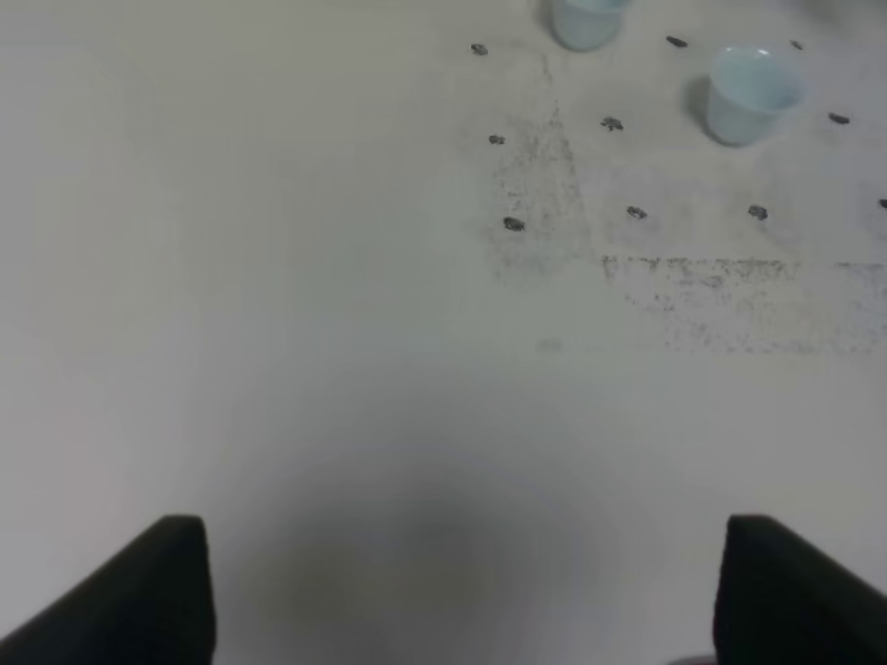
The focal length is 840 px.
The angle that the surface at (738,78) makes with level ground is 48°.
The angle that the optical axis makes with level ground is 56°.
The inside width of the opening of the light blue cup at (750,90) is 0.047 m.
